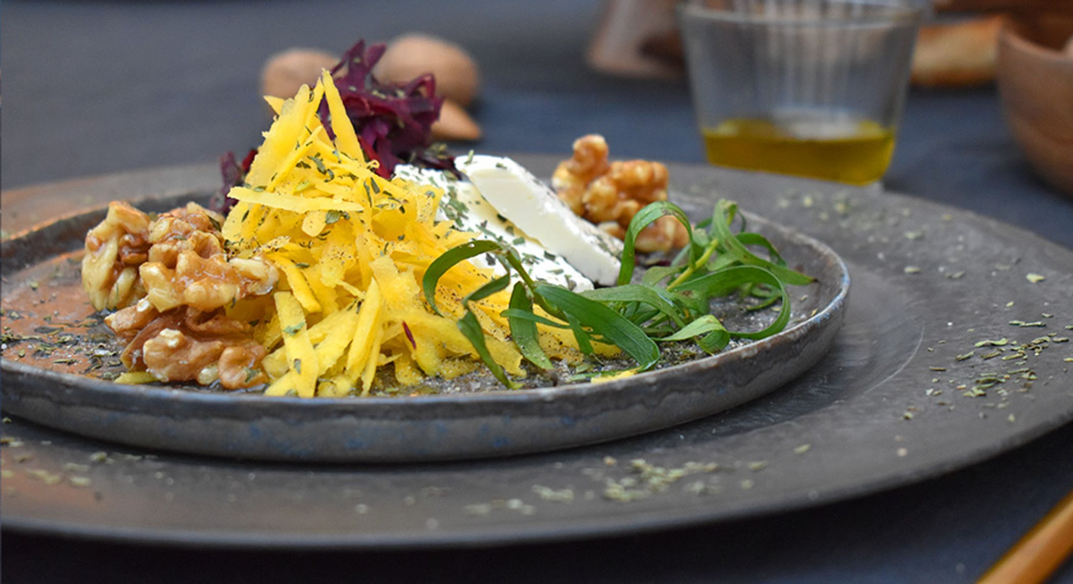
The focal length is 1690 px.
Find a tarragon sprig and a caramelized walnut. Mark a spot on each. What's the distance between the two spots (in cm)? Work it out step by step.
Tarragon sprig: pixel (628, 300), depth ≈ 39.7 cm
Caramelized walnut: pixel (189, 346), depth ≈ 38.2 cm
Gap across the image ≈ 10.0 cm
Depth gap = 39.7 − 38.2 = 1.5 cm
Distance = √(gap across the image² + depth gap²) = √(10.0² + 1.5²) = 10.1 cm
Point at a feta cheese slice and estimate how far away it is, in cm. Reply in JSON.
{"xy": [494, 227], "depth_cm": 44.7}
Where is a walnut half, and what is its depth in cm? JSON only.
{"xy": [617, 193], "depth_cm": 49.7}
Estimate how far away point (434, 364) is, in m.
0.381
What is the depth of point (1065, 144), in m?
0.585
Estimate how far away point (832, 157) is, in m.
0.600
